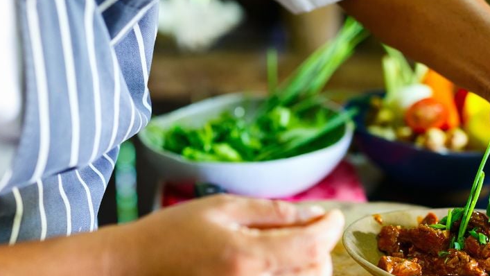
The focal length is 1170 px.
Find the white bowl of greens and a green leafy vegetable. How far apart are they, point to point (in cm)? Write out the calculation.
White bowl of greens: pixel (260, 130), depth ≈ 141.1 cm
Green leafy vegetable: pixel (273, 115), depth ≈ 141.7 cm
Gap in the image plane ≈ 2.4 cm
Depth gap = 141.7 − 141.1 = 0.6 cm
Distance = √(gap in the image plane² + depth gap²) = √(2.4² + 0.6²) = 2.5 cm
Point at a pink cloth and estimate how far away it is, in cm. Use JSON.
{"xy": [320, 191], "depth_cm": 136.2}
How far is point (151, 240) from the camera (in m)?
0.830
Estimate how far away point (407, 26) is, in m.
1.149
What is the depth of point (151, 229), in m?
0.834
